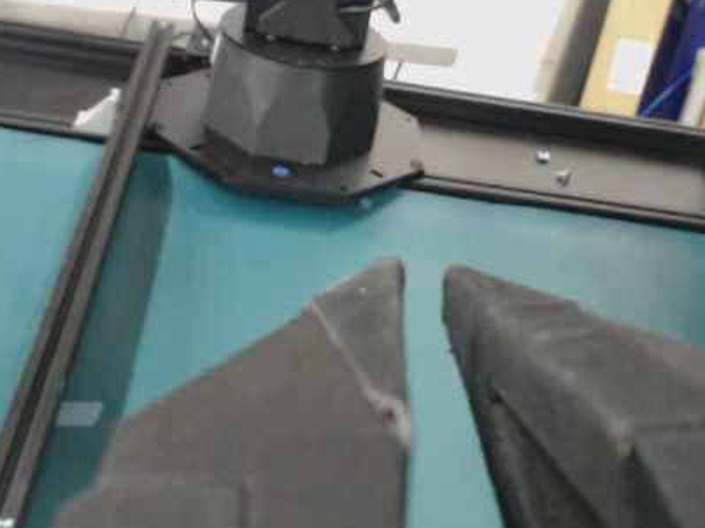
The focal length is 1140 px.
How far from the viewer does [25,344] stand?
0.607 m

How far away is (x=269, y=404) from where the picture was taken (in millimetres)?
90

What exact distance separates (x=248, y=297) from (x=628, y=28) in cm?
199.8

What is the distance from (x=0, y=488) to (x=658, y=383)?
42.0 cm

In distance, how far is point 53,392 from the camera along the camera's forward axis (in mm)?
529

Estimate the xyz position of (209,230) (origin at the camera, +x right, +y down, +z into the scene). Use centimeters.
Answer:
(-9.3, -2.2, 74.1)

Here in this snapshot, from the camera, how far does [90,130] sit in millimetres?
815

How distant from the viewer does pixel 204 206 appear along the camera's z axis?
766 mm

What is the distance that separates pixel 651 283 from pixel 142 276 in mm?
349

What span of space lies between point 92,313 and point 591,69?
6.960ft

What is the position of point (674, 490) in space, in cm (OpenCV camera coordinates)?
(2.2, 1.5, 7.9)

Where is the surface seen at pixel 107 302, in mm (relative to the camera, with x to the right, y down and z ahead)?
(-141, 22, 653)

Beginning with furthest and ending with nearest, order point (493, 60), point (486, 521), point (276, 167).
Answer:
1. point (493, 60)
2. point (276, 167)
3. point (486, 521)

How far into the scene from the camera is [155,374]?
60.6 cm

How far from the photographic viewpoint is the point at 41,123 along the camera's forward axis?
0.815m

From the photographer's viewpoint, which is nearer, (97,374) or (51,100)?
(97,374)

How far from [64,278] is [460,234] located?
11.87 inches

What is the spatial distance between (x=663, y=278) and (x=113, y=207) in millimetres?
383

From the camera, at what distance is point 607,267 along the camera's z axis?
0.798 m

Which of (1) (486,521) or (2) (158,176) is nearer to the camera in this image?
(1) (486,521)

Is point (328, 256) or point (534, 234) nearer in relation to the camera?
point (328, 256)

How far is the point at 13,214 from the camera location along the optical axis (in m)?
0.714

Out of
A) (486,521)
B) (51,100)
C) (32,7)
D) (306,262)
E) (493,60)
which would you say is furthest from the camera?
(493,60)
